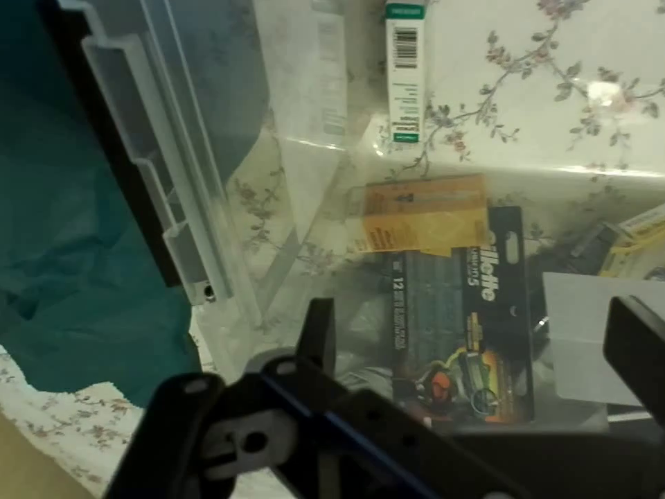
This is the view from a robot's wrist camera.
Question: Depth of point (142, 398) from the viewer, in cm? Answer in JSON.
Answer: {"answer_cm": 32.1}

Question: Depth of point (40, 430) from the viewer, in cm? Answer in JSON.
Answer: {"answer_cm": 88.6}

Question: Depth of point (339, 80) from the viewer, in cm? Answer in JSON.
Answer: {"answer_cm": 41.3}

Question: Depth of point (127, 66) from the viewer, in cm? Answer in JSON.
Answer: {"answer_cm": 15.1}

